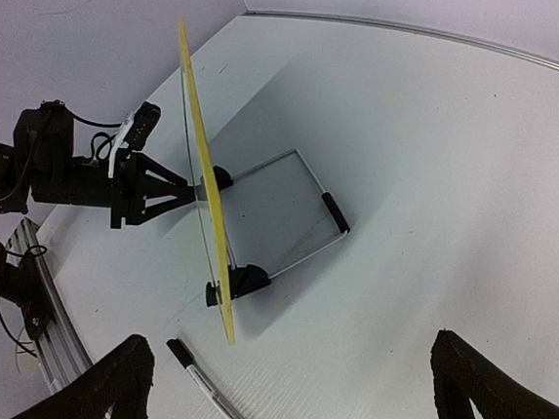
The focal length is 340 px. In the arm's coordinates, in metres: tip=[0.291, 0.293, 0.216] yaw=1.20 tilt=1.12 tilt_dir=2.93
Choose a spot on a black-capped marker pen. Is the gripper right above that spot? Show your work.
Black-capped marker pen: pixel (197, 381)
Spot straight below the gripper: (374, 380)
Offset right in the picture ~ -0.185 m
Offset up in the picture ~ 0.001 m
Picture right, in the arm's axes = (cos(yaw), sin(yaw)) = (cos(1.20), sin(1.20)) = (0.362, 0.932)
Picture up, in the arm's axes = (-sin(yaw), cos(yaw)) = (-0.932, 0.362)
Move = offset right * picture right + offset up * picture up = -0.185 * (0.362, 0.932) + 0.001 * (-0.932, 0.362) = (-0.068, -0.172) m
Target = tip + move = (0.291, 0.293) + (-0.068, -0.172) = (0.223, 0.121) m
Distance to move = sqrt((-0.068)**2 + (-0.172)**2) = 0.185 m
Lined up (within 0.02 m)? 0.185 >= 0.02, so no
